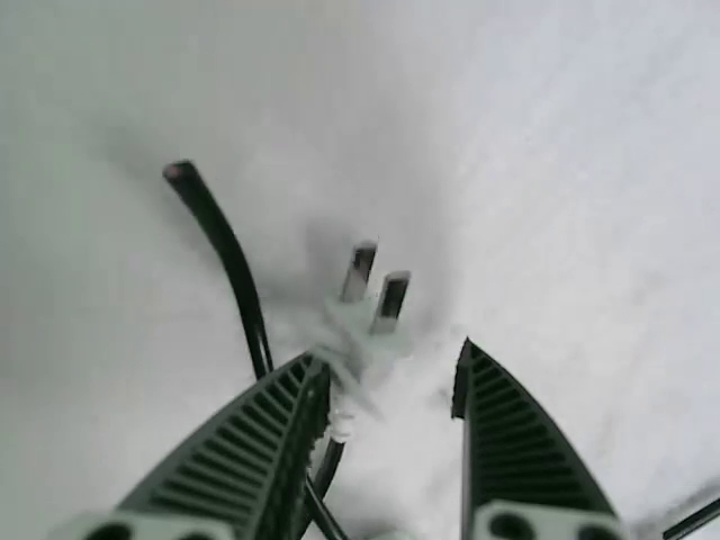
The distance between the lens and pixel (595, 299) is 13.3 cm.
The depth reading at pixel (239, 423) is 9.9 cm.
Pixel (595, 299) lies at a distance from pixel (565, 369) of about 2.4 cm.
